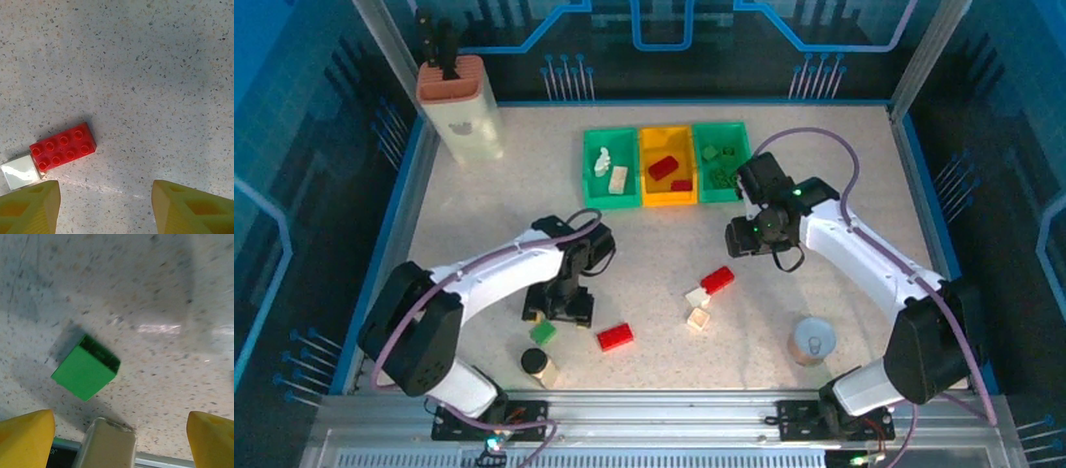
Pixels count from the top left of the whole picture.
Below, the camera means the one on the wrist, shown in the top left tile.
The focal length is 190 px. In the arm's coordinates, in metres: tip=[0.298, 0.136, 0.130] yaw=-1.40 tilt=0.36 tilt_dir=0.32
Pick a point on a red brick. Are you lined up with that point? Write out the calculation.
Red brick: at (63, 147)
Spot straight below the gripper: (111, 139)
Error right in the picture: about -0.049 m
Error up in the picture: about -0.005 m
Picture right, in the arm's axes = (cos(yaw), sin(yaw)) = (cos(-1.40), sin(-1.40)) = (0.170, -0.985)
Picture up, in the arm's axes = (-sin(yaw), cos(yaw)) = (0.985, 0.170)
Move = error right * picture right + error up * picture up = -0.049 * (0.170, -0.985) + (-0.005) * (0.985, 0.170) = (-0.013, 0.047) m
Goal = tip + move = (0.298, 0.136) + (-0.013, 0.047) = (0.285, 0.183) m
Distance to move = sqrt((-0.013)^2 + 0.047^2) = 0.049 m
Lined up (within 0.02 m)? 0.049 >= 0.02, so no
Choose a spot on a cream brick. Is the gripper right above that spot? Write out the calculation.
Cream brick: at (20, 170)
Spot straight below the gripper: (111, 139)
Error right in the picture: about -0.099 m
Error up in the picture: about -0.033 m
Picture right, in the arm's axes = (cos(yaw), sin(yaw)) = (cos(-1.40), sin(-1.40)) = (0.170, -0.985)
Picture up, in the arm's axes = (-sin(yaw), cos(yaw)) = (0.985, 0.170)
Move = error right * picture right + error up * picture up = -0.099 * (0.170, -0.985) + (-0.033) * (0.985, 0.170) = (-0.049, 0.092) m
Goal = tip + move = (0.298, 0.136) + (-0.049, 0.092) = (0.249, 0.228) m
Distance to move = sqrt((-0.049)^2 + 0.092^2) = 0.104 m
Lined up (within 0.02 m)? 0.104 >= 0.02, so no
